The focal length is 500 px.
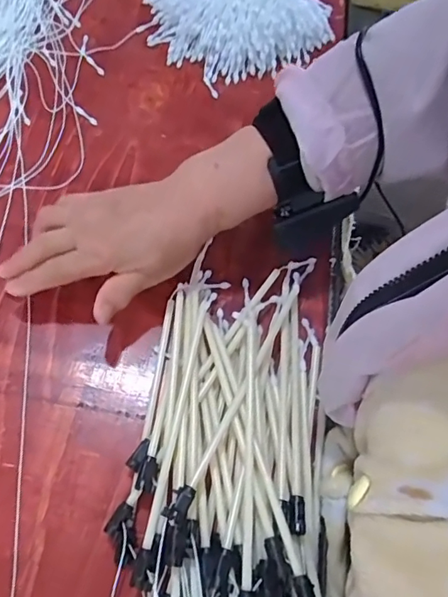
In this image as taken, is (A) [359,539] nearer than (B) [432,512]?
No

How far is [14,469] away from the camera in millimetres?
348

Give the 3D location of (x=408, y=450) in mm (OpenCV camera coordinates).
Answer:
(92, 78, 261)

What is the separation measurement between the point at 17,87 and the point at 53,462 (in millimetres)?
401

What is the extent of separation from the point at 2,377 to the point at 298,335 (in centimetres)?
23.9

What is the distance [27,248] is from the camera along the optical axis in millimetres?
386

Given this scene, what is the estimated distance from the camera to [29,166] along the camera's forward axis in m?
0.478

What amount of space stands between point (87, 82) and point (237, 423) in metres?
0.408

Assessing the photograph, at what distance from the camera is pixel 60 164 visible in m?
0.479

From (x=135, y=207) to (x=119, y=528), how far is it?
0.225 m

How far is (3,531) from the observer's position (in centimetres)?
32.6

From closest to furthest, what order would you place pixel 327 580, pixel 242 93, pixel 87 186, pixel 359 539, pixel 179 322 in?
1. pixel 359 539
2. pixel 327 580
3. pixel 179 322
4. pixel 87 186
5. pixel 242 93

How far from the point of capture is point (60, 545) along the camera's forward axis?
1.068ft

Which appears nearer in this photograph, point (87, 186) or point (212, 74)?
point (87, 186)

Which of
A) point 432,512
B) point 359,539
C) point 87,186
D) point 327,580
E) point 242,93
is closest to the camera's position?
point 432,512

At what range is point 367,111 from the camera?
0.347m

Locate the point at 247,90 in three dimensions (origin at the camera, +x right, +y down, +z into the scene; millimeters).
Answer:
(22, -220, 552)

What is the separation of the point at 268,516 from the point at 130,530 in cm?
9.5

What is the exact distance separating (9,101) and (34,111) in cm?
2.8

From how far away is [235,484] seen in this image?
1.110ft

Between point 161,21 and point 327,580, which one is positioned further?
point 161,21

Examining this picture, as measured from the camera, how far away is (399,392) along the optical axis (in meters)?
0.274

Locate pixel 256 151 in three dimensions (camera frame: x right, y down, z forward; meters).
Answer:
(0.021, -0.103, 0.368)
